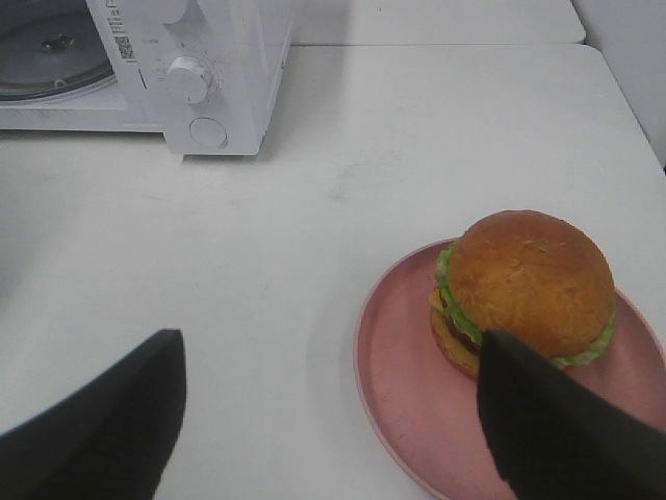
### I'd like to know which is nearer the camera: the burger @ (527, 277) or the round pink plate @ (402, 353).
burger

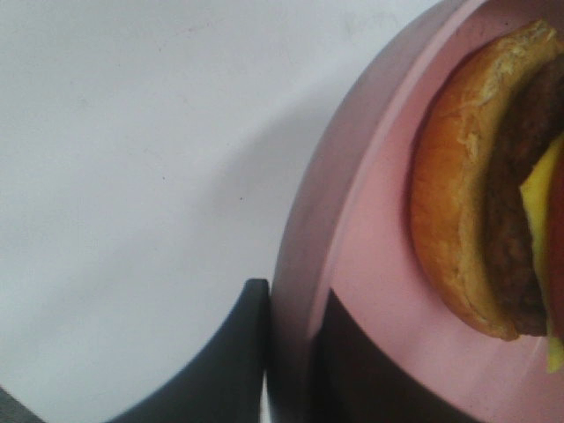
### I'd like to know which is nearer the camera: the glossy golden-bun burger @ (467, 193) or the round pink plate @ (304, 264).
round pink plate

